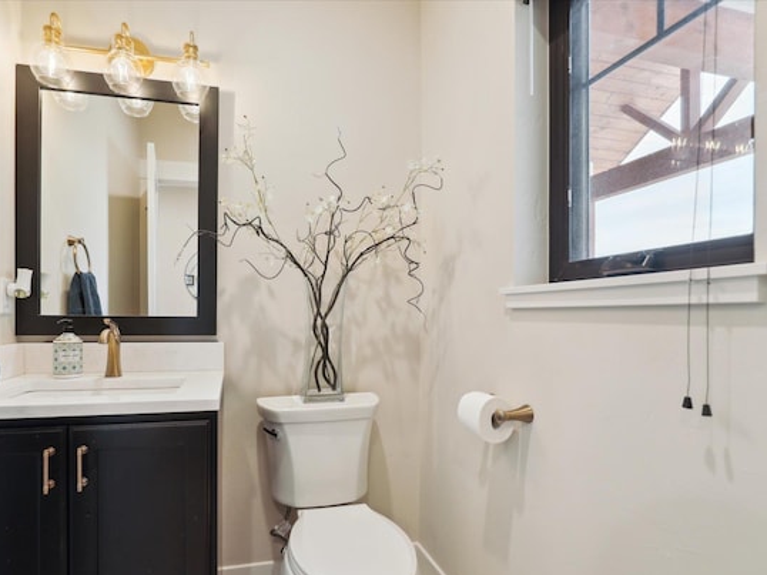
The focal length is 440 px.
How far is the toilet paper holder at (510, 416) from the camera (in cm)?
120.4
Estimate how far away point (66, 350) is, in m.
1.52
